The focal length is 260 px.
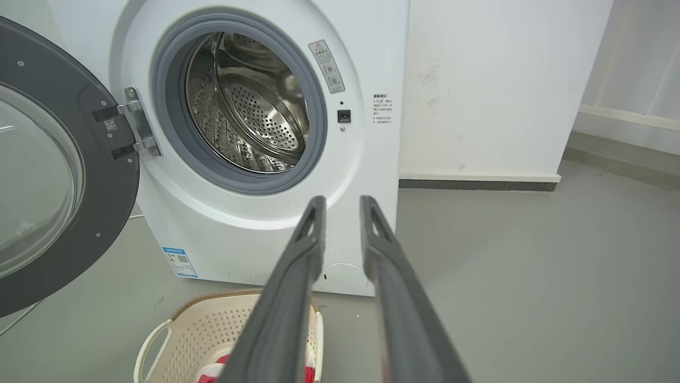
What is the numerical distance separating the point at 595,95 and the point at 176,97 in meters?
1.709

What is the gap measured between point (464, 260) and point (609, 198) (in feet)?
2.371

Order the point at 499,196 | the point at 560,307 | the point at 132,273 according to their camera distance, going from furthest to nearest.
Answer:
the point at 499,196 > the point at 132,273 > the point at 560,307

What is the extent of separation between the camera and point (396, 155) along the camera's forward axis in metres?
0.452

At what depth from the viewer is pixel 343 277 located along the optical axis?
0.639 meters

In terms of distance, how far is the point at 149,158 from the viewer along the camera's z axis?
564mm

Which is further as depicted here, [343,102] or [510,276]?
[510,276]

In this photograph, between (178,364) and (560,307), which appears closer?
(178,364)

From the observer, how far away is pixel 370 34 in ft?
1.216

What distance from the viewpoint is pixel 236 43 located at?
0.772 metres

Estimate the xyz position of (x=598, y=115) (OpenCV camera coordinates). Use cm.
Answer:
(126.9, -34.5, 122.3)

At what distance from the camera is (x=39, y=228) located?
41.5cm

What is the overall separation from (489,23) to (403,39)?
64.9 cm

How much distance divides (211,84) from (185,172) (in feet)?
1.183

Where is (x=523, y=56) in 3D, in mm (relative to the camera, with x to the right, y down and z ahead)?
(600, -420, 829)

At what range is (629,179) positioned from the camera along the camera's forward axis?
3.498 ft

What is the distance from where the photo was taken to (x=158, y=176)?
22.79 inches

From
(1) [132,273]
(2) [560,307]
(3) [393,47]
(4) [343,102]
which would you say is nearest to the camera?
(3) [393,47]

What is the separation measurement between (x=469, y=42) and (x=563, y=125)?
0.463 m

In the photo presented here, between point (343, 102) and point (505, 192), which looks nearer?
point (343, 102)

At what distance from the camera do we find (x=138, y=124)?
51.5cm

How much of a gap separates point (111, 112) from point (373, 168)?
0.483m

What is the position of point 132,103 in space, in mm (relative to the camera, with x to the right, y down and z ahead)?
(-390, -158, 496)
